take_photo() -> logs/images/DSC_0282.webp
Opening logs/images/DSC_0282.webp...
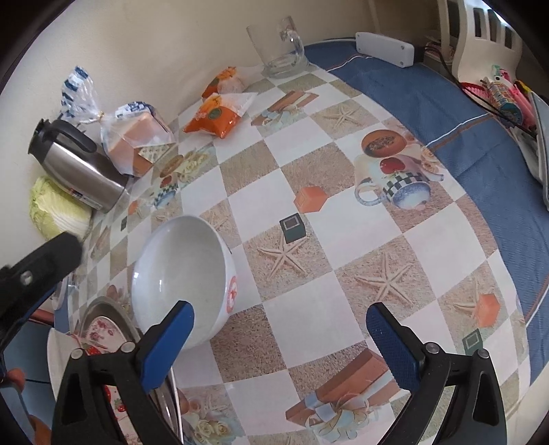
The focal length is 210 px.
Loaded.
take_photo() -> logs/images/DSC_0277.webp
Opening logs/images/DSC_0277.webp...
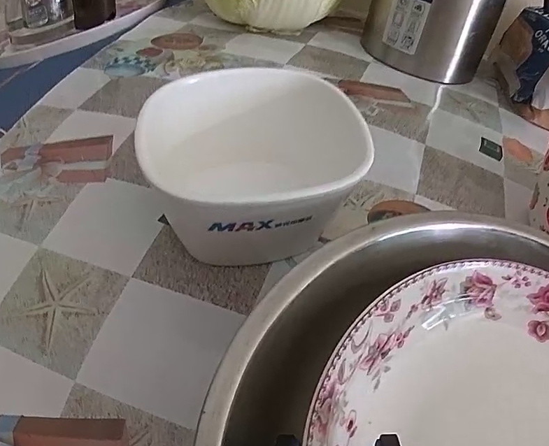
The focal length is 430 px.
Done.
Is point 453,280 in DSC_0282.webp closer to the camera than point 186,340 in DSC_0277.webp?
Yes.
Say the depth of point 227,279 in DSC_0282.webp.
13.5 cm.
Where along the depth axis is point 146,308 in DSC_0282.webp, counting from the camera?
16.5 cm.
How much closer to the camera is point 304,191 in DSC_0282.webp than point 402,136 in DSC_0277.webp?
11.8 cm.
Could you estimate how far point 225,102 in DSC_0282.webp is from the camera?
25.0 cm.
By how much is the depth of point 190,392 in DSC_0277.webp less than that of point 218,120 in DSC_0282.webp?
7.4 cm.
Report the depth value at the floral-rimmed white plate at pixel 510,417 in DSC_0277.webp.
14.5 cm.
